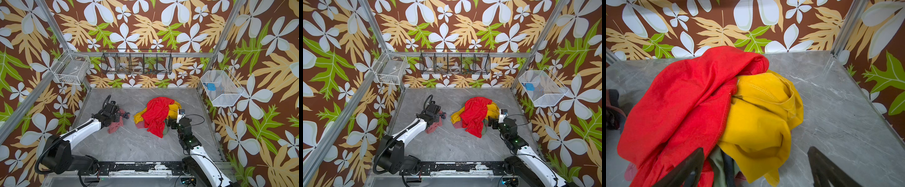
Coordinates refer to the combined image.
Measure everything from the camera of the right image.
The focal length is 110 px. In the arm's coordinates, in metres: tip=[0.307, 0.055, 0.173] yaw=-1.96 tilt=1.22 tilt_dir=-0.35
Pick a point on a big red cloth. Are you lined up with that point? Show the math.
Big red cloth: pixel (678, 100)
Spot straight below the gripper: (758, 168)
Error right in the picture: about -0.118 m
Error up in the picture: about 0.076 m
Picture right, in the arm's axes = (cos(yaw), sin(yaw)) = (cos(-1.96), sin(-1.96)) = (-0.379, -0.925)
Picture up, in the arm's axes = (-sin(yaw), cos(yaw)) = (0.925, -0.379)
Move = error right * picture right + error up * picture up = -0.118 * (-0.379, -0.925) + 0.076 * (0.925, -0.379) = (0.115, 0.080) m
Target = tip + move = (0.307, 0.055) + (0.115, 0.080) = (0.422, 0.135) m
Length of the move = sqrt(0.115^2 + 0.080^2) = 0.140 m
Lined up (within 0.02 m)? 0.140 >= 0.02, so no
